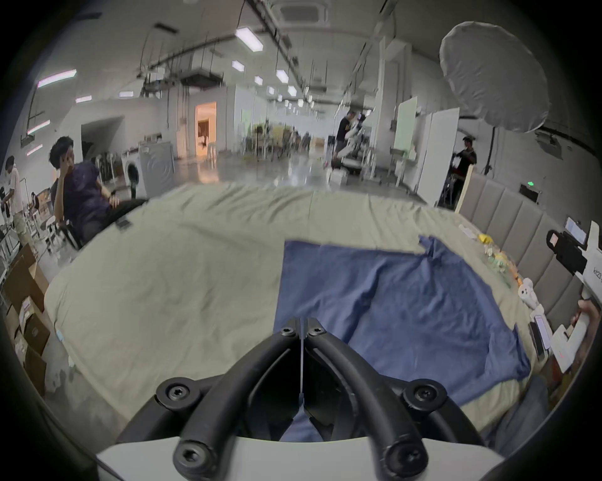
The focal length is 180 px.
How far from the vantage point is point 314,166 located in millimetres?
4522

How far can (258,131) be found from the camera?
5.184m

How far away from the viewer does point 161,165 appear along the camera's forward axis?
180.7cm

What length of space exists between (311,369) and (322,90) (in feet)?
26.906

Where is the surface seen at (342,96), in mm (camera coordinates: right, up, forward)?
(1653, 5860, 5557)

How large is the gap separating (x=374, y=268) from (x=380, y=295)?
9.2 centimetres

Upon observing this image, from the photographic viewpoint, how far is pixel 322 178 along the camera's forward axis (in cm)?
339.2

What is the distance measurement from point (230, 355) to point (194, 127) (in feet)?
26.623

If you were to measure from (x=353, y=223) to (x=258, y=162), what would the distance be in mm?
4790

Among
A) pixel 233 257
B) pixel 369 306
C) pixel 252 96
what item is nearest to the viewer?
pixel 369 306

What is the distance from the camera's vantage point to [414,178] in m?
3.149

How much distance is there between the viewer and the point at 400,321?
304 millimetres

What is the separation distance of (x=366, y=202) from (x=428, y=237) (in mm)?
388

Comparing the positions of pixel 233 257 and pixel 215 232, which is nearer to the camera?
pixel 233 257

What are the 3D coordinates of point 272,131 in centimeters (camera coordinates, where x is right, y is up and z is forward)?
(-102.0, 392.1, 552.9)

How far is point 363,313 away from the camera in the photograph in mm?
320

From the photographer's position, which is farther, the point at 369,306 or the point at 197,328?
the point at 369,306

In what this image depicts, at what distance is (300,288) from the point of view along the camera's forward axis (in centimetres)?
36.7

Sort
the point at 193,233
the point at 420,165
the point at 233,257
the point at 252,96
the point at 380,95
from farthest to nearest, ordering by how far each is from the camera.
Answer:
the point at 252,96
the point at 380,95
the point at 420,165
the point at 193,233
the point at 233,257

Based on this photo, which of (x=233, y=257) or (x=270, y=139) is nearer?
(x=233, y=257)

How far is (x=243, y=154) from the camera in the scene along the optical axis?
5.674m

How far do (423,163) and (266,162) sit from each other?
154.92 inches

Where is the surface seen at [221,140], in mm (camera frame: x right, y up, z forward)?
(-3118, 3944, 5824)
